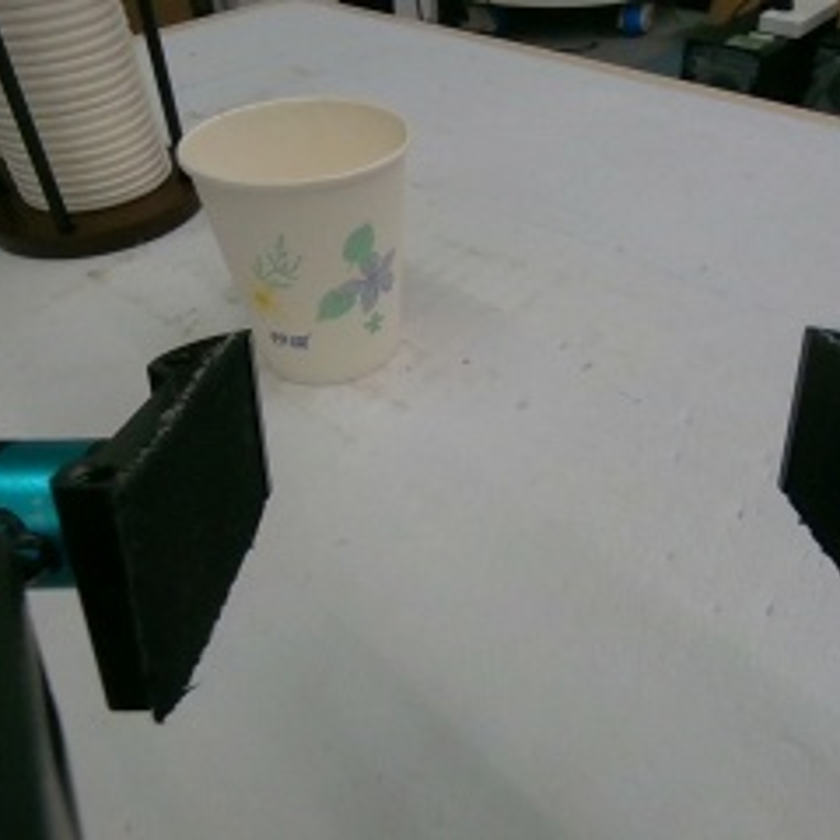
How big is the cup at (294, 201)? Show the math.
Actual size ≈ 9.8 cm
Edges: (294, 99), (294, 379)
Apparent size = 379 - 99 = 280 px
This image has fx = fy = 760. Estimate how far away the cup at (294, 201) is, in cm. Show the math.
Depth = focal length × actual size / apparent size = 760 × 9.8 / 280 = 26.6 cm
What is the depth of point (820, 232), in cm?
34.9
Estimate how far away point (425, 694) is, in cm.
18.6
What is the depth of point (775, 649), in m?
0.19
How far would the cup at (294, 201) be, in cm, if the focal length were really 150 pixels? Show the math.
Depth = focal length × actual size / apparent size = 150 × 9.8 / 280 = 5.2 cm
